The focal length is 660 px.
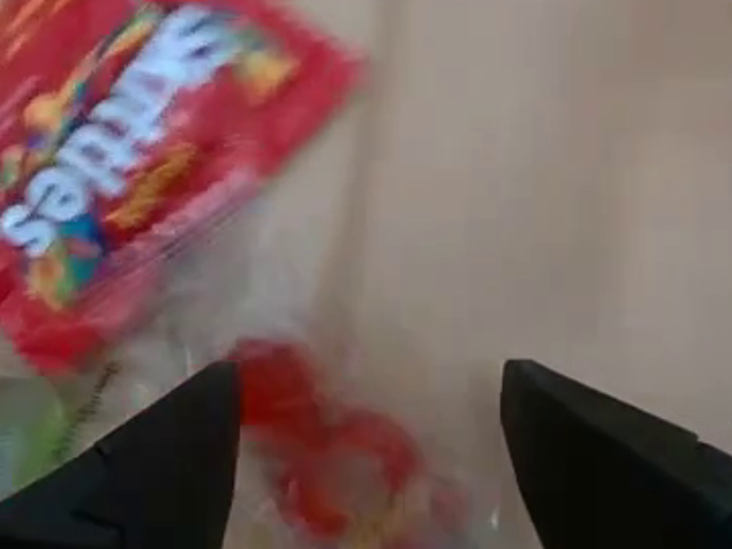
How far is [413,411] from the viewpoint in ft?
0.381

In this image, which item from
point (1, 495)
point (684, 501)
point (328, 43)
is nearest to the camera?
point (684, 501)

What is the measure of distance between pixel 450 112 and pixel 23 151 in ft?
0.258

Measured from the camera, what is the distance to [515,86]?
0.425 feet

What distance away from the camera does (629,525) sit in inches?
2.85

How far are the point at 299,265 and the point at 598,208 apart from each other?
5.6 centimetres

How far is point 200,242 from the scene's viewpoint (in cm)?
11.9

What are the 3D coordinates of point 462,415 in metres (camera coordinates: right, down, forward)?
(0.016, 0.025, 0.116)

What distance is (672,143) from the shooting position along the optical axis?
0.128 metres

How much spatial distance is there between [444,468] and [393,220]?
0.045 meters

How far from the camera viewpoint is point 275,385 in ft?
0.378

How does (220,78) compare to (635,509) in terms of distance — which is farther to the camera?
(220,78)

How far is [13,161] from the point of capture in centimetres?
11.1

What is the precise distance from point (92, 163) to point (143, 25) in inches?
1.13

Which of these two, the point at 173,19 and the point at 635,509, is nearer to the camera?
the point at 635,509

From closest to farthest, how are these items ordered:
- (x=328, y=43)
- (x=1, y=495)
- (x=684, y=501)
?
1. (x=684, y=501)
2. (x=1, y=495)
3. (x=328, y=43)

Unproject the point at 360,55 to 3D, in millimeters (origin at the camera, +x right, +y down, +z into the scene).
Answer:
(-1, -43, 130)

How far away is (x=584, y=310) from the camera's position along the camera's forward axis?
121 millimetres

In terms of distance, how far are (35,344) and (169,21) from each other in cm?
6.3

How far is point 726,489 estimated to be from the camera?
0.228 ft

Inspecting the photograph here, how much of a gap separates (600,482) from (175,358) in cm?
7.2

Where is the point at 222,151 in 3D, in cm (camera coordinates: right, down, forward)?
(-2.6, -2.2, 11.8)
